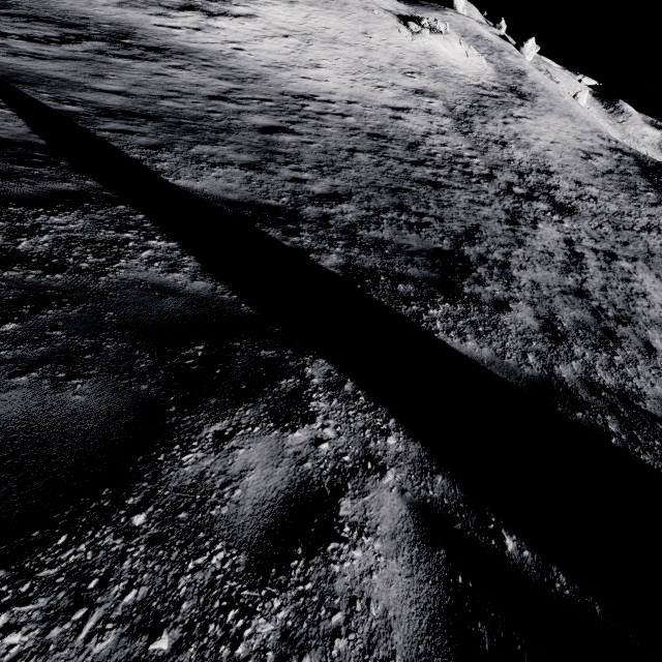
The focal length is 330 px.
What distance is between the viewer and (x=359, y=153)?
12.6m

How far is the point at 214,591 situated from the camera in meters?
1.53

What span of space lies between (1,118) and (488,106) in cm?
3168

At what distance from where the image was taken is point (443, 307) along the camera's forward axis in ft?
18.2

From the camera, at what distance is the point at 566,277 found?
936cm

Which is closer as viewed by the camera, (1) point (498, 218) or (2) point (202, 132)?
(2) point (202, 132)

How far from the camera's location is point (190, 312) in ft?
11.0

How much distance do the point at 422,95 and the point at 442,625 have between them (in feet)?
94.6

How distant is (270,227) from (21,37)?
1468 centimetres

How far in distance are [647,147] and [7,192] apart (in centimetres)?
10921

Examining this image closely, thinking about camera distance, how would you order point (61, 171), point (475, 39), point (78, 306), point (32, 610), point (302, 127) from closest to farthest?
point (32, 610)
point (78, 306)
point (61, 171)
point (302, 127)
point (475, 39)

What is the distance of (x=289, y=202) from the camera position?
7.42 metres

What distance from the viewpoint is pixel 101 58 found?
1265 cm

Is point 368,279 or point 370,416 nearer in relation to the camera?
point 370,416

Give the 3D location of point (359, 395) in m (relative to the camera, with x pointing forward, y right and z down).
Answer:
(3.15, 0.27, 0.61)

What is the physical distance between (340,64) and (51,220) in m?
24.8

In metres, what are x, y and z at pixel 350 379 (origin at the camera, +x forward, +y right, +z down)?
(3.30, 0.19, 0.48)

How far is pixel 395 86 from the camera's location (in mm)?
22828

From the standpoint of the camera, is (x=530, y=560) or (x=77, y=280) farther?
(x=77, y=280)

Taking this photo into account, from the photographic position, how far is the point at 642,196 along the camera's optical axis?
21.8 meters

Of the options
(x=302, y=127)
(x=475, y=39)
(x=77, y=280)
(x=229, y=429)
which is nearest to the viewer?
(x=229, y=429)

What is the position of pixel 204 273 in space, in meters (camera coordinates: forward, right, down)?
(4.09, -1.57, -0.71)

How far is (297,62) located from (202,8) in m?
7.08
